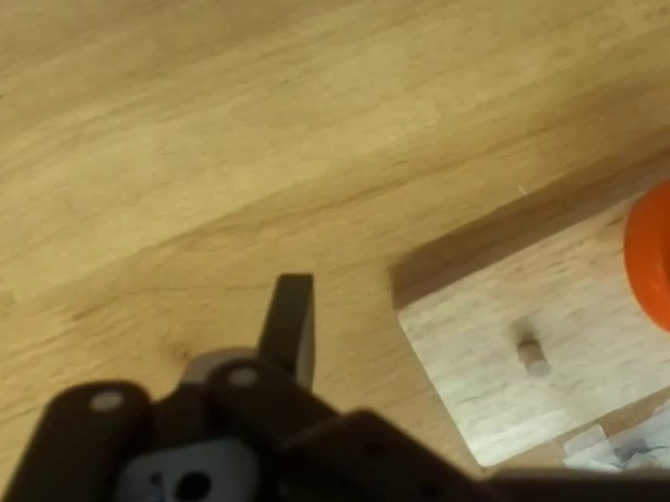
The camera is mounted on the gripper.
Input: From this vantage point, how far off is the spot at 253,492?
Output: 0.120 meters
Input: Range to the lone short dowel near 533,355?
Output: 0.199 meters
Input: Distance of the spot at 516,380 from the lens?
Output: 0.207 meters
